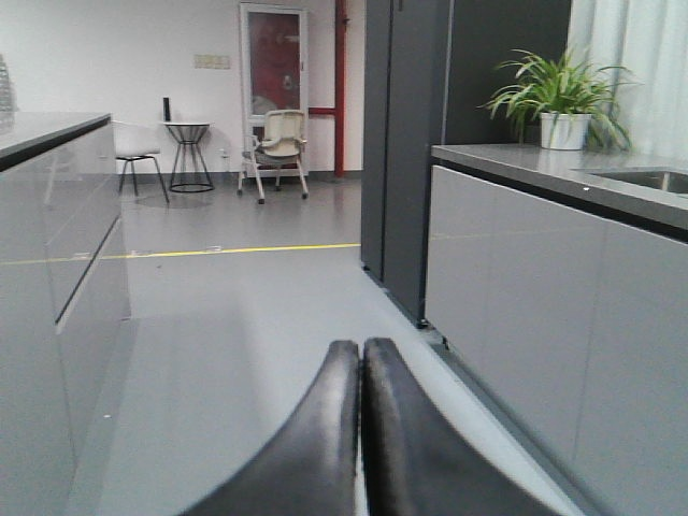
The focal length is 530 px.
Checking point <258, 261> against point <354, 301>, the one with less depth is point <354, 301>.
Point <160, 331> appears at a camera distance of 7.5 ft.
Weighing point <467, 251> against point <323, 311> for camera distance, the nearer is point <467, 251>.
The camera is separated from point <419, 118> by 7.3 ft.
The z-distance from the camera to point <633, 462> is 3.9 ft.
